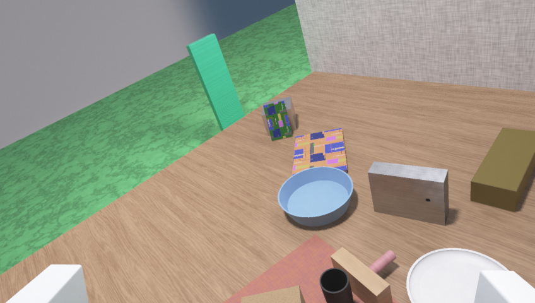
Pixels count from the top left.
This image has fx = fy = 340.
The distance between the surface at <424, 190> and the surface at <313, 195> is 21.5 centimeters.
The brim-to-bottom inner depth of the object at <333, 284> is 6.3 centimeters.
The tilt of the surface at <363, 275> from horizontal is 0°.
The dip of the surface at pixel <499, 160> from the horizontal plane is 0°.
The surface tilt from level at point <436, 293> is 0°.
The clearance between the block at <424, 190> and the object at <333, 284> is 17.4 centimeters.
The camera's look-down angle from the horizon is 31°.
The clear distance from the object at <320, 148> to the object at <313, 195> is 1.7 centimeters.
